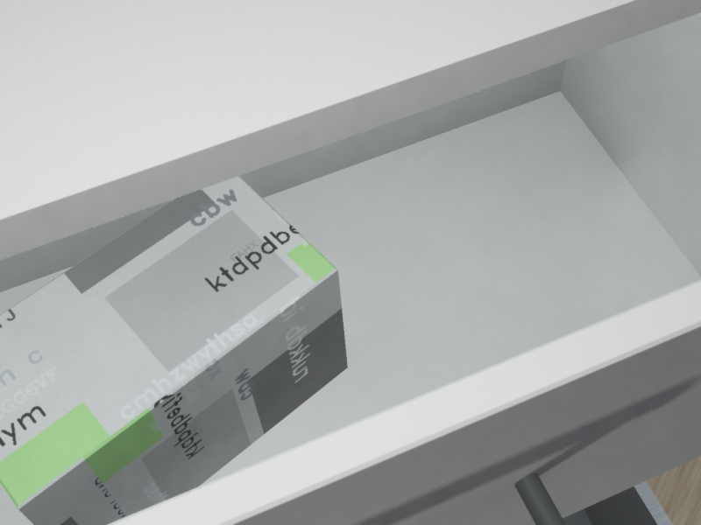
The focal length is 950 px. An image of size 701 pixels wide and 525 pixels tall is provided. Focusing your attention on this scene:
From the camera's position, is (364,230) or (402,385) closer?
(402,385)

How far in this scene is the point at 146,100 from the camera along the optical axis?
273 millimetres

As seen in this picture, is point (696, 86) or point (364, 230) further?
point (364, 230)

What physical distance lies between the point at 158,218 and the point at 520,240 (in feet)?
0.537

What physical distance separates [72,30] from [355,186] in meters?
0.177

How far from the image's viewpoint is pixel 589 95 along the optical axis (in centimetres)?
44.1

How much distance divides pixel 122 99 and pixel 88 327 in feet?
0.276

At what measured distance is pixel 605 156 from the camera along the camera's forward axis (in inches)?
17.47

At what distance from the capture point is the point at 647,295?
0.402 m

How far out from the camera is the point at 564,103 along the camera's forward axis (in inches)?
18.21

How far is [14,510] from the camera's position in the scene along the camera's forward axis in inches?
14.27

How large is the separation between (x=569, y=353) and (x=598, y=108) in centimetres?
22.4

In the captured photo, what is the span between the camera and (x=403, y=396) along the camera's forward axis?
0.381 m

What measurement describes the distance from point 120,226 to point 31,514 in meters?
0.154

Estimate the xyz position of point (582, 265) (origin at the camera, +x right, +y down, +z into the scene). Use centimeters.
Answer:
(10.0, 0.1, 41.2)

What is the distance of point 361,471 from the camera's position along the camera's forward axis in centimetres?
23.0

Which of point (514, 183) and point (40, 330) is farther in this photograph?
point (514, 183)

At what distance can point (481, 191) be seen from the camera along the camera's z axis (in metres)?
0.436

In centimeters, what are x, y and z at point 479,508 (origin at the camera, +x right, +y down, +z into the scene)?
(4.0, 7.7, 29.8)

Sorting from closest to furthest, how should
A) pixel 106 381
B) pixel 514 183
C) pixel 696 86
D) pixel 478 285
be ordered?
1. pixel 106 381
2. pixel 696 86
3. pixel 478 285
4. pixel 514 183

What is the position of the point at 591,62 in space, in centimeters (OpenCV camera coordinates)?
(10.8, -9.0, 42.9)

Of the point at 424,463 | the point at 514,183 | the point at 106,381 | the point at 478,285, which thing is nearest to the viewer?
the point at 424,463

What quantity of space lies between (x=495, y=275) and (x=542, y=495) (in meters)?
0.140
